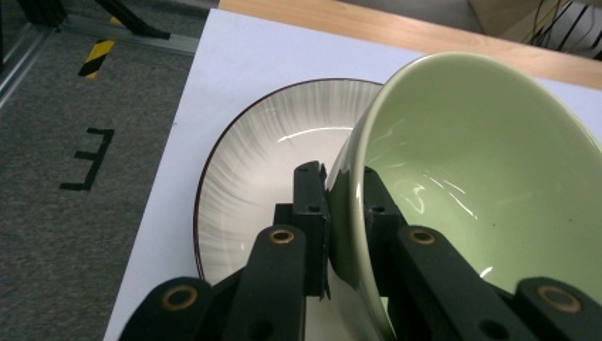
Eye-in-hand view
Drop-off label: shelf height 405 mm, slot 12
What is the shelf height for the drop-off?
The shelf height is 405 mm.
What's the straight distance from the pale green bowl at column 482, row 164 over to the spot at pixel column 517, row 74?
4.5 cm.
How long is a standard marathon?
A standard marathon is 42.195 kilometres long.
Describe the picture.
A black robotic gripper holds a pale green bowl by its rim over a white plate with a dark edge on a white-topped table.
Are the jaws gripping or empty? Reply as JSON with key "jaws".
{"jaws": "gripping"}
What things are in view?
A green bowl, a white plate, a black gripper, a white-topped table, grey carpet with tape markings, and some cables.
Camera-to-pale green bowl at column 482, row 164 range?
13.4 cm.
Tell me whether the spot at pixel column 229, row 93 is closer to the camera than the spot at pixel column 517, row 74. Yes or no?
No.
